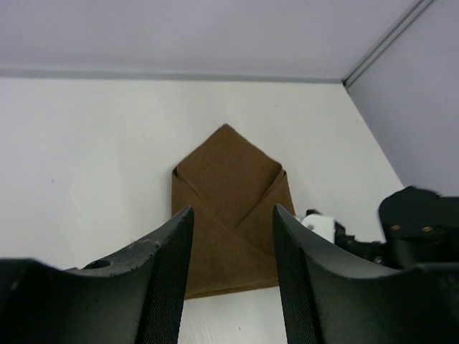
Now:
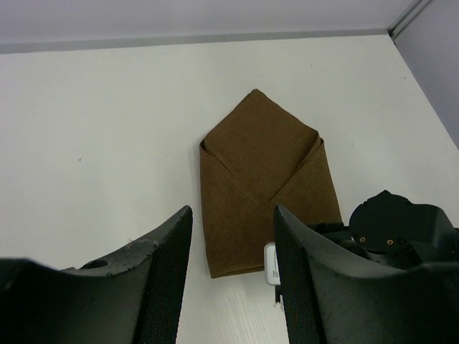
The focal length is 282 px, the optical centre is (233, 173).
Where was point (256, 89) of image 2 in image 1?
[226, 124]
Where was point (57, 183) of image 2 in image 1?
[26, 204]
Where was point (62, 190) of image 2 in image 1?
[31, 211]
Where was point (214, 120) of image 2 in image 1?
[186, 149]
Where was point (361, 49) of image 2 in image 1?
[319, 94]
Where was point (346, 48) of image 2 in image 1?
[306, 93]
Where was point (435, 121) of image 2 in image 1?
[383, 159]
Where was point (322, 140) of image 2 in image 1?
[285, 172]
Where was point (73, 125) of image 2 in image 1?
[48, 148]
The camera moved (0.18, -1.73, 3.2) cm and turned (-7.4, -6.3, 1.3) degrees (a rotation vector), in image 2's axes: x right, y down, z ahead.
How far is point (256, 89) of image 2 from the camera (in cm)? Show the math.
Match in image 1: (226, 124)
Lens distortion: small
Without the rotation = (226, 124) rotated by (7.4, 6.3, -1.3) degrees = (256, 85)
Parallax in y = 85 - 89 = -4 px, too small to triangulate
Estimated depth ≈ 54.0 cm
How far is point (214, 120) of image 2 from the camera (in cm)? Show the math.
Match in image 1: (186, 149)
Lens distortion: small
Without the rotation = (186, 149) rotated by (7.4, 6.3, -1.3) degrees = (216, 113)
Parallax in y = 113 - 120 = -7 px, too small to triangulate
Estimated depth ≈ 49.9 cm
